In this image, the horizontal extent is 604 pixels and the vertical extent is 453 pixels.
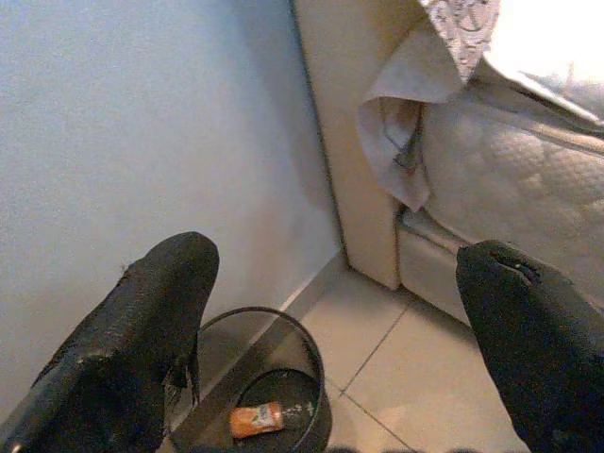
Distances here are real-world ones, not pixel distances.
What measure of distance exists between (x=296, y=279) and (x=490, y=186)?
451 millimetres

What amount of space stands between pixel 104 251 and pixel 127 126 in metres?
0.159

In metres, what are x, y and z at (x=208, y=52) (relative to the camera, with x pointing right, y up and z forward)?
(-0.121, 0.220, 0.484)

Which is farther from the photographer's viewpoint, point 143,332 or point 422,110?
point 422,110

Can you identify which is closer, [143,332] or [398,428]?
[143,332]

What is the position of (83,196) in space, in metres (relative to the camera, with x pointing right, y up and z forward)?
(-0.253, 0.035, 0.442)

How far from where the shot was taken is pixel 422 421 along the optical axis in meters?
0.765

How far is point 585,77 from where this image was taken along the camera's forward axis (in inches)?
16.09

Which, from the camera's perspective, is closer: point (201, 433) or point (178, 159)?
point (178, 159)

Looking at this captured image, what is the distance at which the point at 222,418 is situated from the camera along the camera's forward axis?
2.456ft

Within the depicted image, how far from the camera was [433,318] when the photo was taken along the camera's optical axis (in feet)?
2.815

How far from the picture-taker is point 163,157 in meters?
0.495

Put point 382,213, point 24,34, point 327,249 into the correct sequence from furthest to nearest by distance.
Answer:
point 327,249 > point 382,213 > point 24,34

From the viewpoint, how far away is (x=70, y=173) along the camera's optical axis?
0.422 metres

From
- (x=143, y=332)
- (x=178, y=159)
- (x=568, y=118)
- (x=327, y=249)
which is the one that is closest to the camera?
(x=143, y=332)

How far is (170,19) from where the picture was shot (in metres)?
0.433

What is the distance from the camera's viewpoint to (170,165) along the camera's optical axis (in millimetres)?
509

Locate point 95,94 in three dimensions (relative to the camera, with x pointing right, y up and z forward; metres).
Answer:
(-0.221, 0.141, 0.408)

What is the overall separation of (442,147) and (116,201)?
43.7cm

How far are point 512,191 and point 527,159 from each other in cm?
5.2

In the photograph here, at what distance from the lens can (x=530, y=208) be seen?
20.24 inches

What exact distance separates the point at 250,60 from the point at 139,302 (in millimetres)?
528

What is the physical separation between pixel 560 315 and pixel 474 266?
26 millimetres
